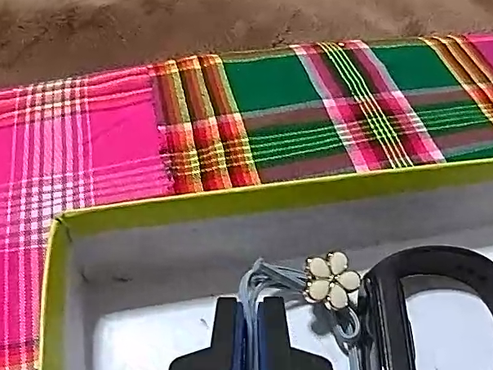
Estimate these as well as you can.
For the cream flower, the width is 0.016 metres.
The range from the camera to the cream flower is 0.144 metres.
